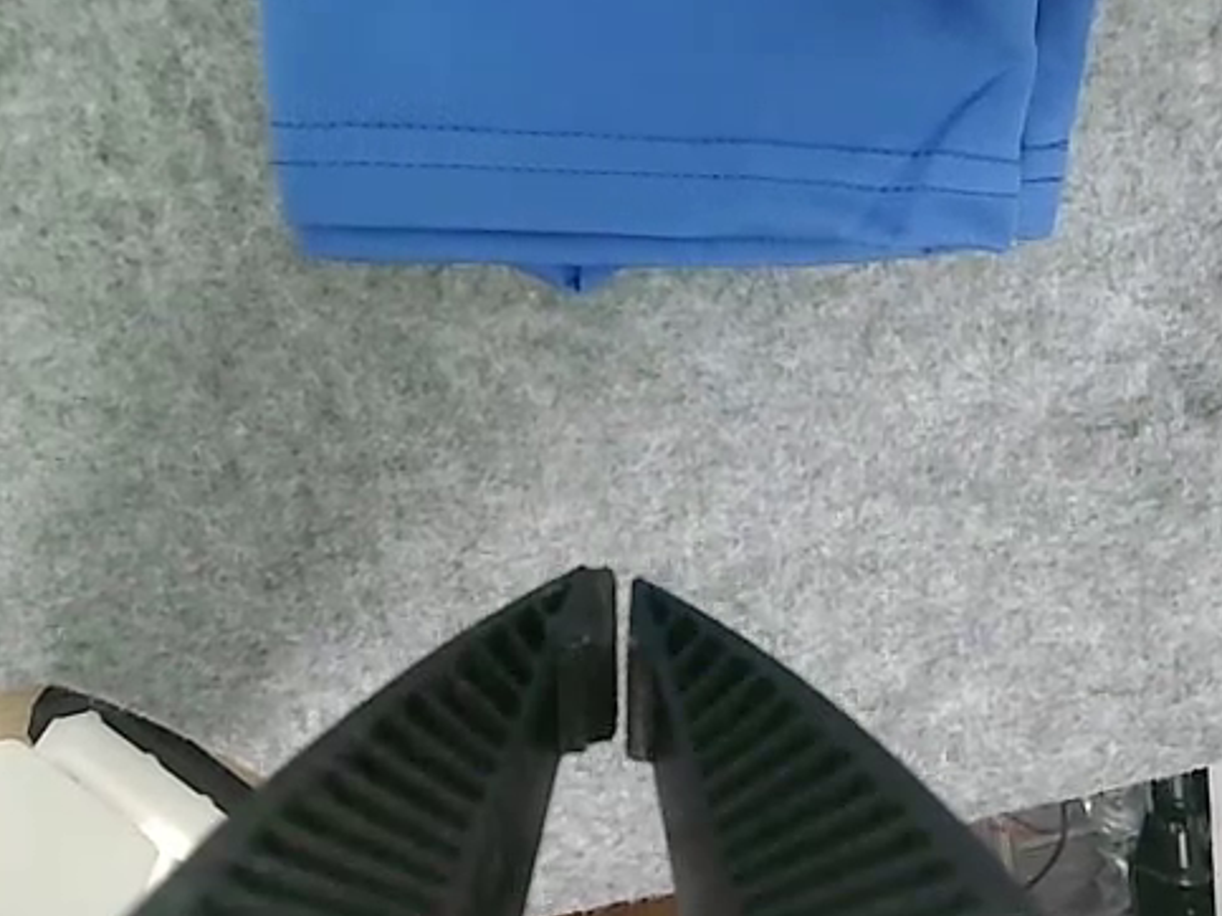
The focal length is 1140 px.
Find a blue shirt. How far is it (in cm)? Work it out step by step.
Position in the image: (674, 16)
Opposite edges: (261, 50), (1086, 50)
Apparent size = 1086 - 261 = 825 px
Physical size ≈ 15.1 cm
Distance = focal length * physical size / apparent size = 1140 * 15.1 / 825 = 20.9 cm
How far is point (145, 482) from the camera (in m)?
0.24
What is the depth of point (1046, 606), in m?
0.28
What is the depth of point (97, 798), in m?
0.25
